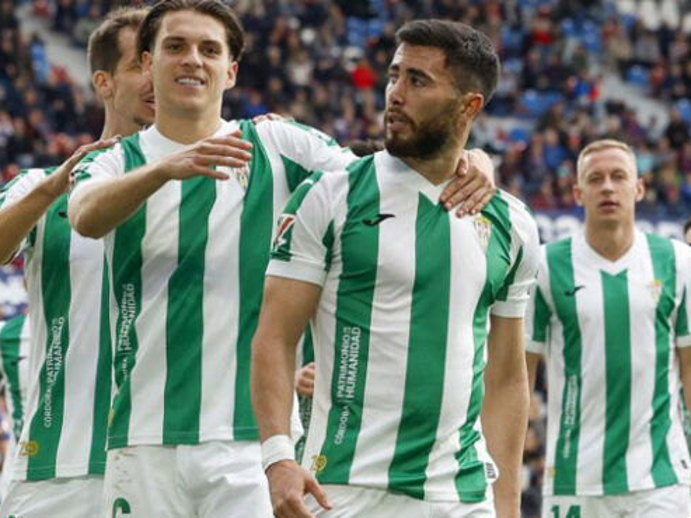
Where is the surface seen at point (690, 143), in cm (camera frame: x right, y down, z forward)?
(669, -224, 6502)

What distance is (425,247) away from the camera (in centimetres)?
1034

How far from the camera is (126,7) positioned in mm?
13538

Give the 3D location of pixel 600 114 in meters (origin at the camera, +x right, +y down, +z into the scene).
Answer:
(5.10, -2.90, 66.97)

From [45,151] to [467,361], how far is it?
39389 millimetres

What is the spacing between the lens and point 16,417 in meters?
17.2

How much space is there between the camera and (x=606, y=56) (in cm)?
7165

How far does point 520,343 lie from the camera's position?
11.0 m

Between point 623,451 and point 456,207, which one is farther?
point 623,451

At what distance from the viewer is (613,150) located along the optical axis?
57.2ft

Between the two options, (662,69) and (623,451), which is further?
(662,69)

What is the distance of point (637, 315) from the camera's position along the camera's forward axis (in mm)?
17115

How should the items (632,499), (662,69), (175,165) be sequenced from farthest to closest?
(662,69) → (632,499) → (175,165)

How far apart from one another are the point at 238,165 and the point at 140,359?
4.12ft

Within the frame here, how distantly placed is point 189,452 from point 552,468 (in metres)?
6.84

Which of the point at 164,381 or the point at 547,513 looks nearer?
the point at 164,381

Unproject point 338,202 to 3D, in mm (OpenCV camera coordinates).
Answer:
(-21, -174, 10266)

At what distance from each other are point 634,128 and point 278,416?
55.4 m

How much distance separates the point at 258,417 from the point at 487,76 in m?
1.42

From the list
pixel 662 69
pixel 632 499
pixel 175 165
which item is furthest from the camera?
pixel 662 69

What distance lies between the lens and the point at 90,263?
39.9 feet

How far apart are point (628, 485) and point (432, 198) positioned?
6.41 meters

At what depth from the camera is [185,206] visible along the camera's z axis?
36.0 ft
